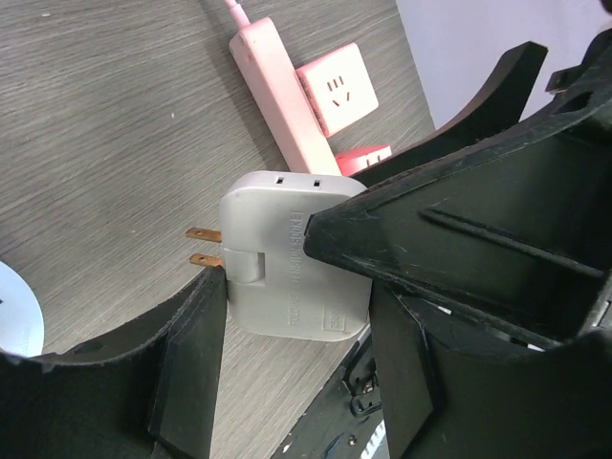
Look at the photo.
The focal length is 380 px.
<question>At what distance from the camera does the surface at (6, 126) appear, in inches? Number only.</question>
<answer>8.3</answer>
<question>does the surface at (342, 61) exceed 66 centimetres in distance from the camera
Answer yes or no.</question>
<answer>No</answer>
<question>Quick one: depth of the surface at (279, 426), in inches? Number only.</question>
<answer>13.4</answer>
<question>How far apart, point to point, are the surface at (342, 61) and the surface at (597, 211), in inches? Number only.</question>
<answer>9.9</answer>
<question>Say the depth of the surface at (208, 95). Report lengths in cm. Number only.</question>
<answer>30.0</answer>
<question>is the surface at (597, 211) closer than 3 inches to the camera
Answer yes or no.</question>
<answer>No</answer>
